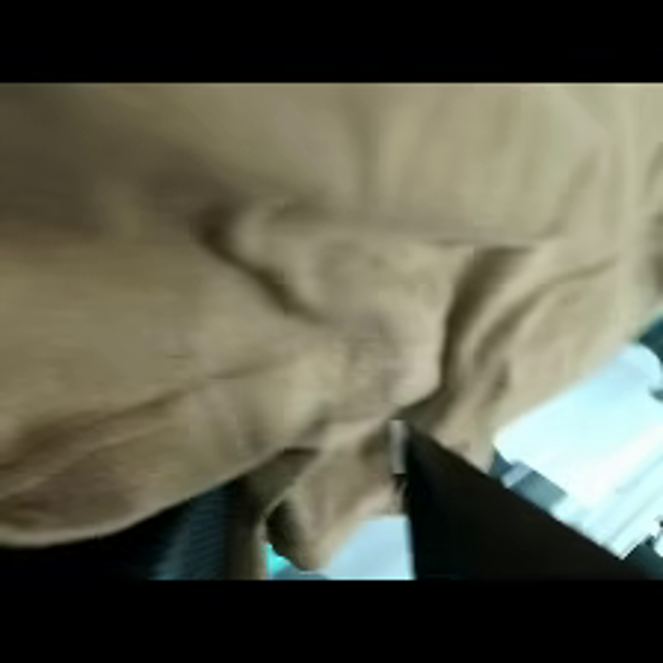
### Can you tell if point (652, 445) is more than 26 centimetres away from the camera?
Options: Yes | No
Yes

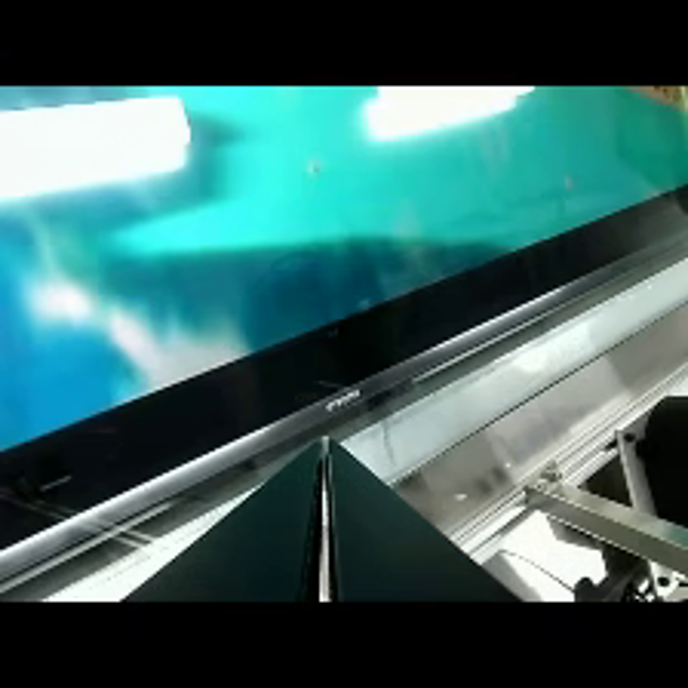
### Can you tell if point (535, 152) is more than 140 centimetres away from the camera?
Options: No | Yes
No

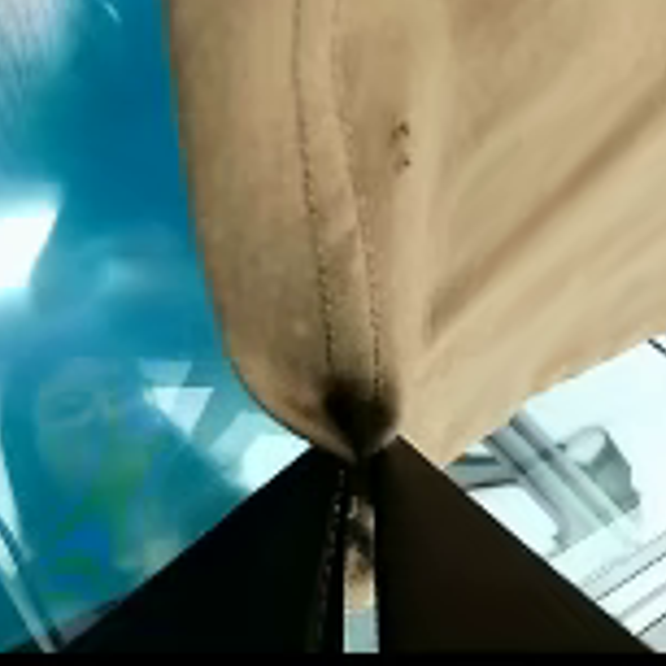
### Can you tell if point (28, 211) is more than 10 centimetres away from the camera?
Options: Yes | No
Yes

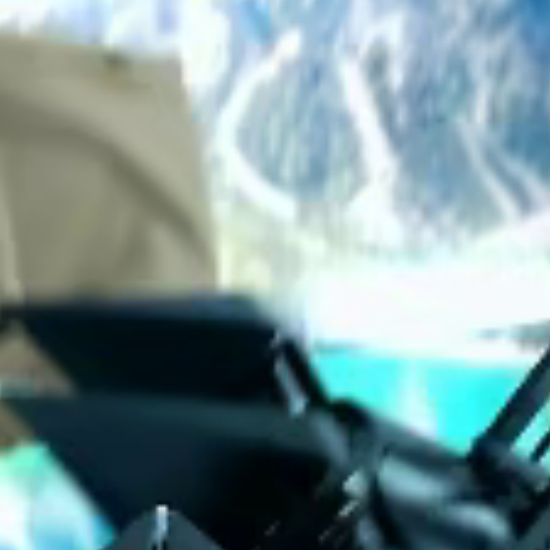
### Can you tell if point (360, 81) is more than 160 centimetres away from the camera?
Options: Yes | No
No

